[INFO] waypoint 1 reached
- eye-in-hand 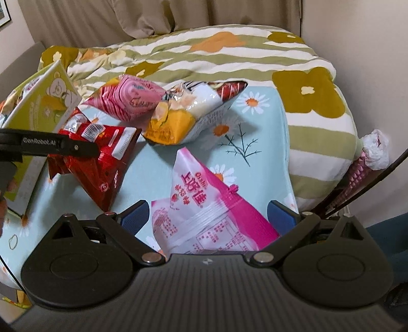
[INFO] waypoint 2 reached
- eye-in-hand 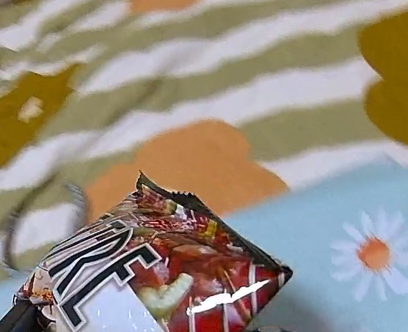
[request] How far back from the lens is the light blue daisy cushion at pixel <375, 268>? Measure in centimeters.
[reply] The camera sees the light blue daisy cushion at pixel <375, 268> at a depth of 23cm.
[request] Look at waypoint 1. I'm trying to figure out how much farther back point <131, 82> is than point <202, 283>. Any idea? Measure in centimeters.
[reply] Measured from the camera, point <131, 82> sits behind point <202, 283> by 18cm.
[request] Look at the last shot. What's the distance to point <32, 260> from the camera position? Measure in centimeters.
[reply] The camera sees point <32, 260> at a depth of 55cm.
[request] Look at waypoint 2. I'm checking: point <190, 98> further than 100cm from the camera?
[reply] No.
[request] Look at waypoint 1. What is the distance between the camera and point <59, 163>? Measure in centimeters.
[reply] The camera is separated from point <59, 163> by 19cm.
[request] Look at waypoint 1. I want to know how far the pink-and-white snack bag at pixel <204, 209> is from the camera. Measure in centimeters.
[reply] The pink-and-white snack bag at pixel <204, 209> has a depth from the camera of 12cm.
